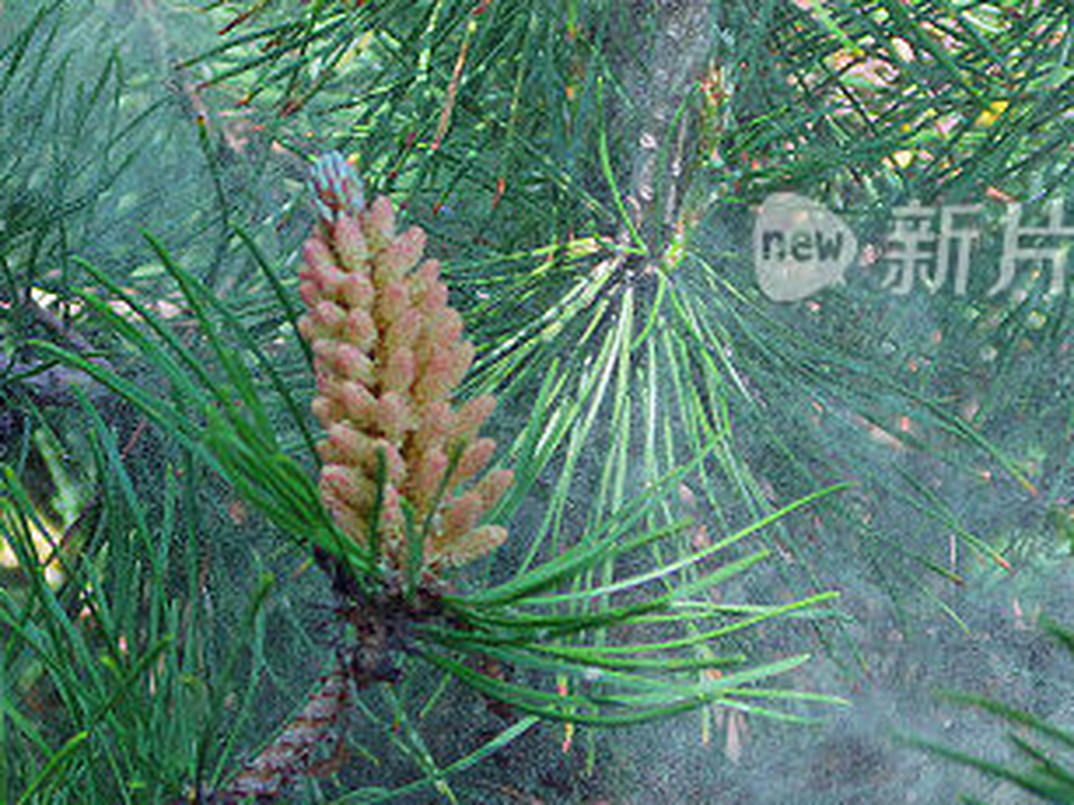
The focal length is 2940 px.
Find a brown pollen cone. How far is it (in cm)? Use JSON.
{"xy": [393, 390], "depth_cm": 37.2}
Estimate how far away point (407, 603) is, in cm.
38.8
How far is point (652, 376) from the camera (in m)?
0.527
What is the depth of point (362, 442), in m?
0.371
